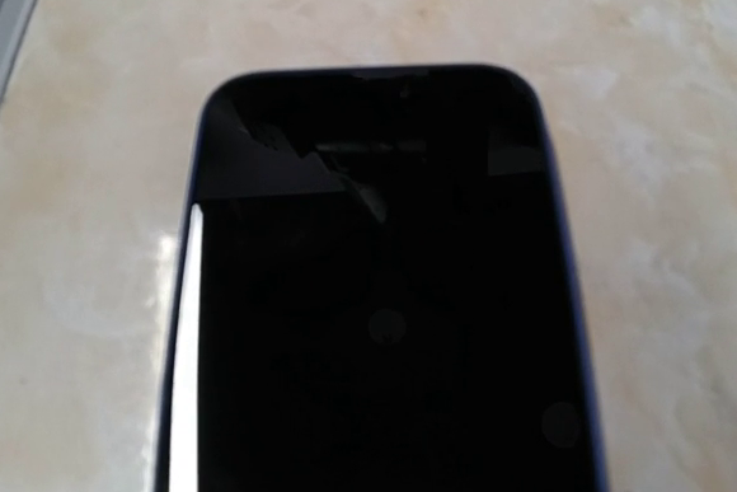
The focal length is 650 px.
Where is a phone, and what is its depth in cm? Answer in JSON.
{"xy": [378, 352], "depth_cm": 11.0}
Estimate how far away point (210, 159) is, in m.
0.132
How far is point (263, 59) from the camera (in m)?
0.153
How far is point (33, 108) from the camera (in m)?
0.147
